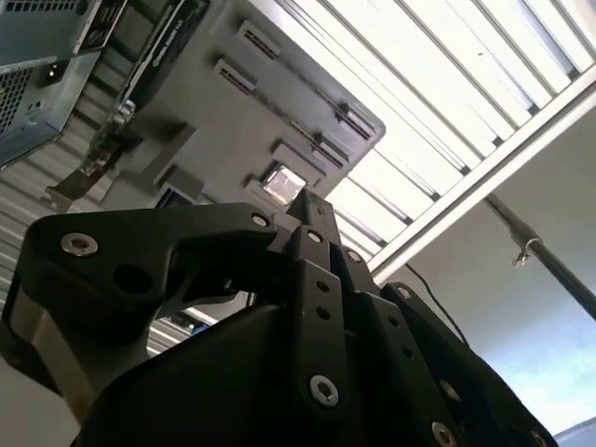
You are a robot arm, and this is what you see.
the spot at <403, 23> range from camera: 31 centimeters
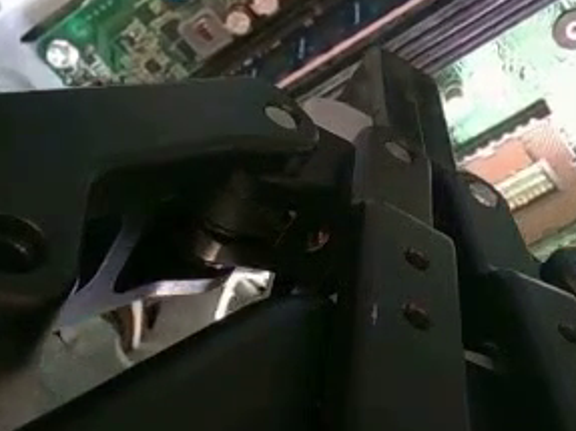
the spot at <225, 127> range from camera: 10 centimeters
